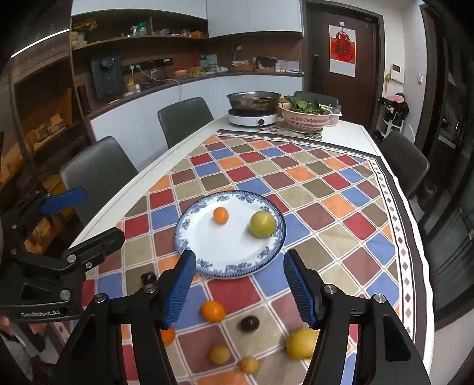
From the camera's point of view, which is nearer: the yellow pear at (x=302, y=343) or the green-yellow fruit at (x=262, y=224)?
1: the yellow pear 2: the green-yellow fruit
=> 1
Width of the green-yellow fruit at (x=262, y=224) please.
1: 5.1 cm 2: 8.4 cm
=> 1
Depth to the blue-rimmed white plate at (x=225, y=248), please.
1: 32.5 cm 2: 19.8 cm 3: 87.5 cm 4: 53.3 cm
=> 1
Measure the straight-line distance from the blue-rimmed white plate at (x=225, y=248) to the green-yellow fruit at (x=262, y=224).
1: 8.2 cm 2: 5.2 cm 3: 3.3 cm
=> 1
